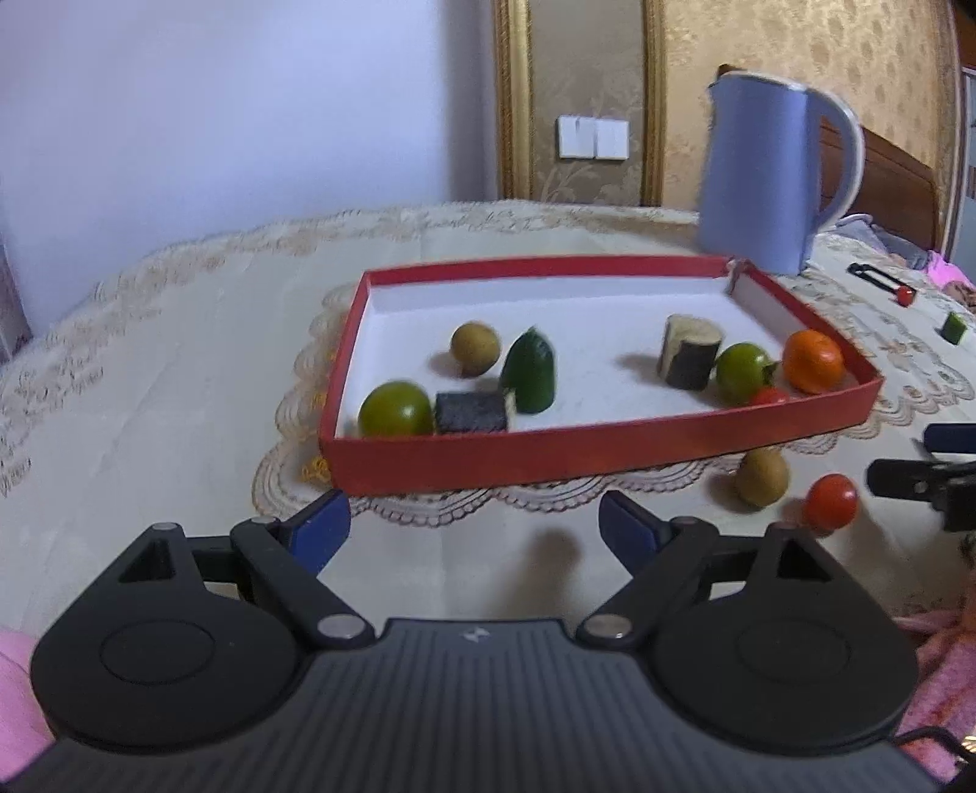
How wide must the gripper open to fit around the brown longan located at [474, 348] in centimetres? Answer: 2.8
So how far is the red tomato located at [830, 501] from the red tray located at [549, 455] in centimetres? Answer: 12.7
What's the distance from my viewpoint to the brown longan located at [474, 348] in centimetres? Answer: 24.2
